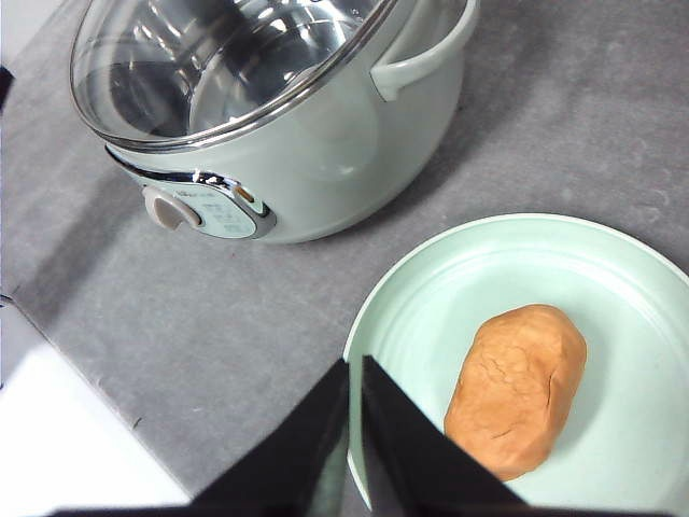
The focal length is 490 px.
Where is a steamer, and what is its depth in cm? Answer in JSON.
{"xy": [270, 120], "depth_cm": 24.2}
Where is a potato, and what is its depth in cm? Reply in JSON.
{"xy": [517, 389], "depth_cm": 22.2}
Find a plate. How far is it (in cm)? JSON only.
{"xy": [452, 292], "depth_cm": 30.6}
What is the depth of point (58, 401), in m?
0.395
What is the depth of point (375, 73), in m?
0.247
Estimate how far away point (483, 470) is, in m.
0.076
